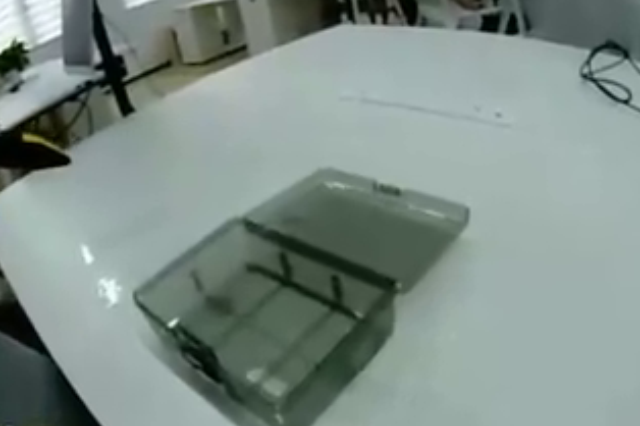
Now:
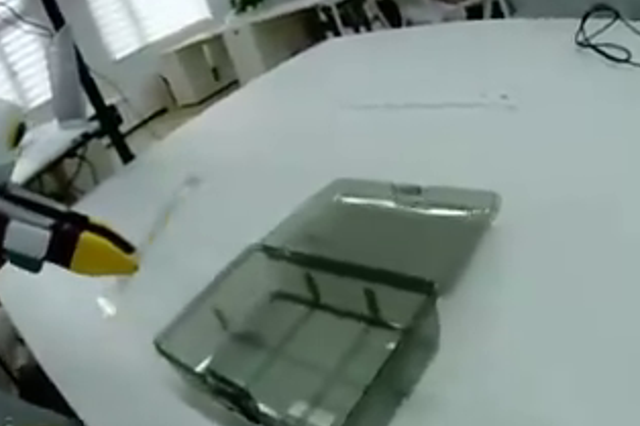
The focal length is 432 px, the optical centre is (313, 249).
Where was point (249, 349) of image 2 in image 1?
[219, 313]
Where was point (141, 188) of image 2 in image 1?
[134, 144]
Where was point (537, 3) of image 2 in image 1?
[552, 24]
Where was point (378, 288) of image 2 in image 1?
[343, 276]
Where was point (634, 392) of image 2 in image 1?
[562, 411]
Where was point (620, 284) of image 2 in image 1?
[568, 311]
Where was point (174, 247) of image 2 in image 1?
[161, 208]
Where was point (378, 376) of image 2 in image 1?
[330, 355]
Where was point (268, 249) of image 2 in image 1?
[249, 224]
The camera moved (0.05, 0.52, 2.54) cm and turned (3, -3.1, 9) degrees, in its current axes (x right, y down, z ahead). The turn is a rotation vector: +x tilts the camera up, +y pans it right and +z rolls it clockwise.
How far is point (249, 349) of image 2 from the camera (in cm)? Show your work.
Same point in image 1: (219, 313)
Lens distortion: small
Corrected for the turn = (219, 313) rotated by (-3, 3.1, -9) degrees = (255, 348)
Disparity in x = 255 − 249 = 6 px, too small to triangulate
Depth ≈ 31.3 cm
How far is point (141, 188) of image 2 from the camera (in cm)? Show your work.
Same point in image 1: (134, 144)
Lens distortion: too large to triangulate
Depth ≈ 69.4 cm
